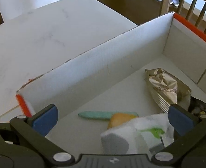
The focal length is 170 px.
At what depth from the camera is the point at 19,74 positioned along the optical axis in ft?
1.11

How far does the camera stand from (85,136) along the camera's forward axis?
263 mm

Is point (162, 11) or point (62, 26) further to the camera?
point (162, 11)

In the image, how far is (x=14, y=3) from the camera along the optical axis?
0.95m

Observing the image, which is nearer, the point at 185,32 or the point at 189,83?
the point at 185,32

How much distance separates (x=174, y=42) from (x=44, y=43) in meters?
0.29

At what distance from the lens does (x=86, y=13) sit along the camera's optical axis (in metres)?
0.45

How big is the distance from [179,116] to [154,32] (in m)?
0.19

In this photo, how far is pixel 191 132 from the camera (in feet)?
0.27

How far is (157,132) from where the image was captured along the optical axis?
0.577ft

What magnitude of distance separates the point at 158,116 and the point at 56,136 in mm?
162

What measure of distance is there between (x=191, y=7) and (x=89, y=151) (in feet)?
2.31

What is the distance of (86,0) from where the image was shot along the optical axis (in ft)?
1.61

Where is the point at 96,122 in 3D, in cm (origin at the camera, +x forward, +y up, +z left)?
(27.6, -6.1, 1.0)

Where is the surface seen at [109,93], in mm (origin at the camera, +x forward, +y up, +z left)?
(304, -17, -10)

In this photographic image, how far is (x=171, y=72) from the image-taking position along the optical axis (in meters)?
0.32

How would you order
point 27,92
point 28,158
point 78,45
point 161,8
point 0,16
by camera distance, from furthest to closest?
point 0,16, point 161,8, point 78,45, point 27,92, point 28,158

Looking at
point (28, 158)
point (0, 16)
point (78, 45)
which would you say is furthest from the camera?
point (0, 16)

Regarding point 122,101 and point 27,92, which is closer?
point 27,92

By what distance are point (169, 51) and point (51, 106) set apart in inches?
10.54

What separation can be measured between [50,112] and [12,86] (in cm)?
24.7

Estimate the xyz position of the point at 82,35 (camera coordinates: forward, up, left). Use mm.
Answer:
(398, 113, 49)

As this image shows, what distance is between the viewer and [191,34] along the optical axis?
9.85 inches
